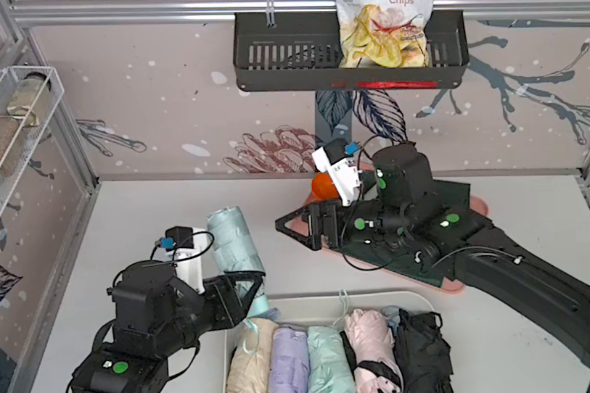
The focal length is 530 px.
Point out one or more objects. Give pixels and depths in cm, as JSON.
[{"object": "beige folded umbrella", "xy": [252, 355], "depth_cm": 83.9}]
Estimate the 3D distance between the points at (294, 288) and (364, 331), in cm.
20.5
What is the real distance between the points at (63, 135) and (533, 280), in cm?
101.6
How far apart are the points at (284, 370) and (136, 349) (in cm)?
29.0
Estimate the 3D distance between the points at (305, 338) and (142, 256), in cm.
41.9
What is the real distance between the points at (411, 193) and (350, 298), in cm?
35.1
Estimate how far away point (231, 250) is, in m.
0.749
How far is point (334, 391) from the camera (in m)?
0.789
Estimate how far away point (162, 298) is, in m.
0.595
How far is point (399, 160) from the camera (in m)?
0.638
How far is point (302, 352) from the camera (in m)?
0.850
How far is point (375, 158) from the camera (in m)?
0.658
